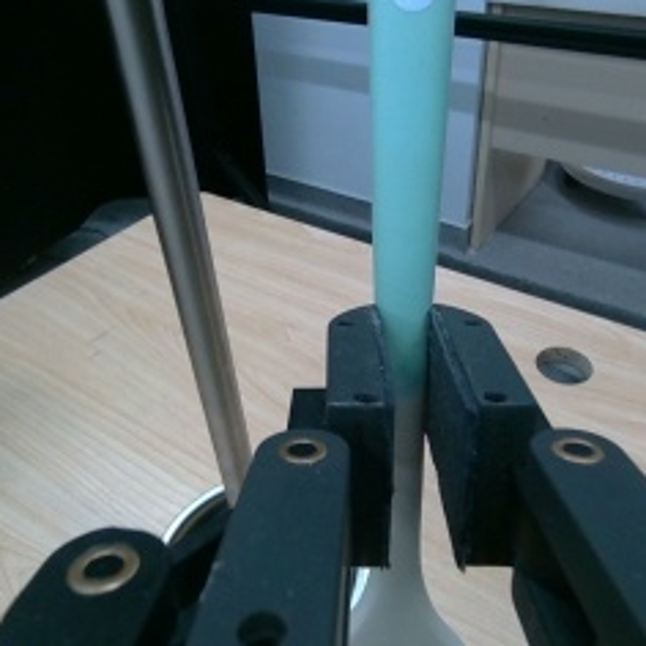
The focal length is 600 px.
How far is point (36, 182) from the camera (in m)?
1.754
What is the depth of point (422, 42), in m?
0.077
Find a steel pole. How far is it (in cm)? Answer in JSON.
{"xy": [171, 223], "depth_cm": 22.6}
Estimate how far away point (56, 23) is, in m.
1.651
